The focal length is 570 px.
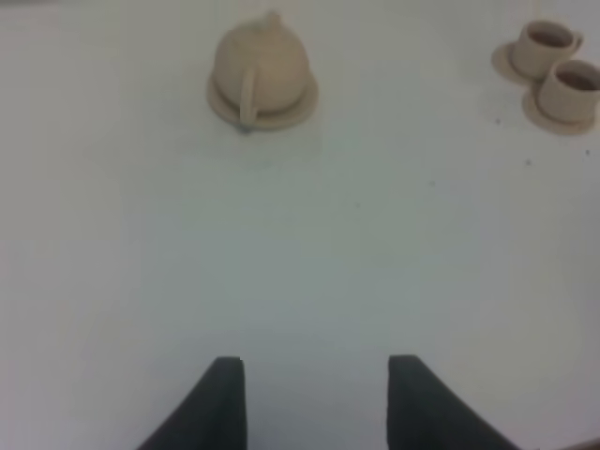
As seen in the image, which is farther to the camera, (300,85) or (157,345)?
(300,85)

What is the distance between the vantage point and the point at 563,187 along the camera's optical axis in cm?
46.7

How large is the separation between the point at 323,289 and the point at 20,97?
12.81 inches

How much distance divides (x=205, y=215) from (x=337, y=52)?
23.5 cm

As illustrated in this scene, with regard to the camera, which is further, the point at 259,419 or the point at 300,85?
the point at 300,85

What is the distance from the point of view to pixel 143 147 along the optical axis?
0.48 m

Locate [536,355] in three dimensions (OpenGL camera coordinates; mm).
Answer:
(154, -86, -373)

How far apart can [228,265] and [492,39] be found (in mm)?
375

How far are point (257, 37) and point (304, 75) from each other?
0.181ft

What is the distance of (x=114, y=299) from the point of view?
388 millimetres

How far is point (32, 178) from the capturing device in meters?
0.45

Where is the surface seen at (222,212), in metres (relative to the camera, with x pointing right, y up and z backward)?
(-0.059, 0.008, -0.438)

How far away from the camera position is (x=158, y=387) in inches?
13.87

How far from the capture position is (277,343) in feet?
1.22

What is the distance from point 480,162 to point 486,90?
9.6cm

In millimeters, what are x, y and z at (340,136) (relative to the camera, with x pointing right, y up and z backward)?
(36, 75, -494)

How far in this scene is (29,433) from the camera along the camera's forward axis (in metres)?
0.33

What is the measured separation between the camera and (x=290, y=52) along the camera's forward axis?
48.4 cm

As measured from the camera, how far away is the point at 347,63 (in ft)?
1.82

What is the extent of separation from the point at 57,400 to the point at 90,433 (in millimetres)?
31

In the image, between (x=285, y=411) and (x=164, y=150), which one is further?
(x=164, y=150)
